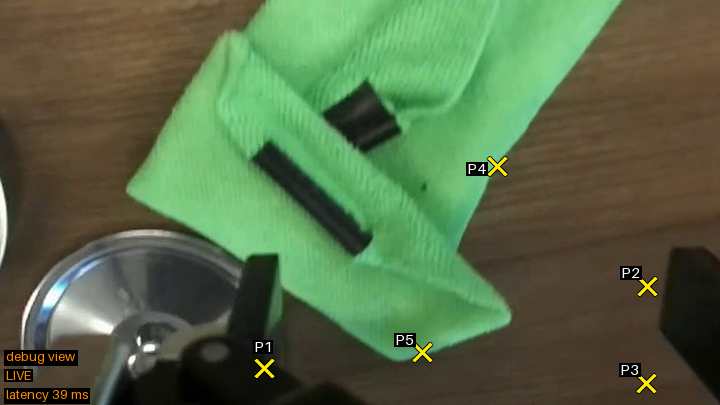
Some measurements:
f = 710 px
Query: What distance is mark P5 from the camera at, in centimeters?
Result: 26.0cm
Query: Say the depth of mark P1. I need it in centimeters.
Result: 10.7cm
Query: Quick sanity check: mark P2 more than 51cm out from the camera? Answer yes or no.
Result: no
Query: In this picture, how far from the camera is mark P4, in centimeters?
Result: 25.9cm
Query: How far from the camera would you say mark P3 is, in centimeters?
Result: 30.3cm
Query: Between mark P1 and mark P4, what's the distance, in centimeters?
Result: 16.9cm
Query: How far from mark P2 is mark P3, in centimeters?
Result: 4.7cm
